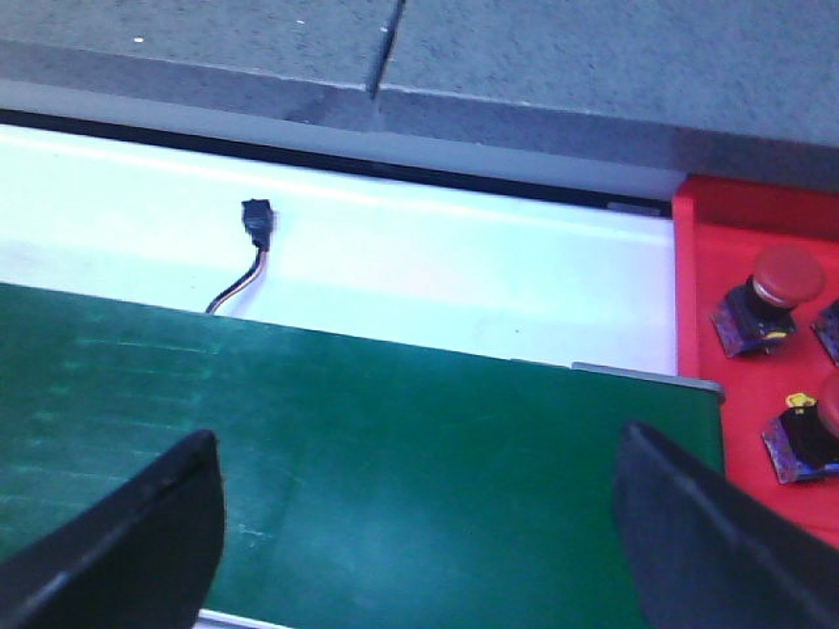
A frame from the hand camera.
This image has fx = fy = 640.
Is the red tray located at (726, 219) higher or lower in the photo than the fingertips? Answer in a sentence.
The red tray located at (726, 219) is higher in the photo.
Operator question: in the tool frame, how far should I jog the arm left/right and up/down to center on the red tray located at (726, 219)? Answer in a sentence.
Aligning the claw with the red tray located at (726, 219) in the gripper's frame takes 218 mm to the right and 39 mm down.
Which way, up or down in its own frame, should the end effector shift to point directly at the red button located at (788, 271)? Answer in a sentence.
To aim directly at the red button located at (788, 271), the end effector must shift, in its own frame, down.
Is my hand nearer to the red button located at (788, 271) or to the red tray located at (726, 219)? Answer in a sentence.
Weighing the red button located at (788, 271) against the red tray located at (726, 219), the one closer to the hand is the red button.
